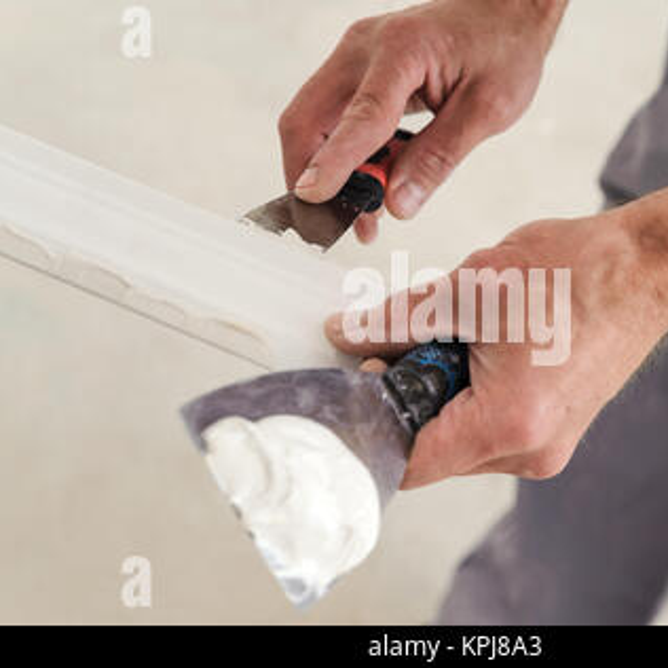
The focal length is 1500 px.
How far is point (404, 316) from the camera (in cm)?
64.2
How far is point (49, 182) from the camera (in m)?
0.719
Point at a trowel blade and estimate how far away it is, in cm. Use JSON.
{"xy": [324, 409], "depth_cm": 60.6}
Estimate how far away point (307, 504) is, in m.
0.569
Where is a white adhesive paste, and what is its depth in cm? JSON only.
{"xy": [297, 497], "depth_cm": 56.8}
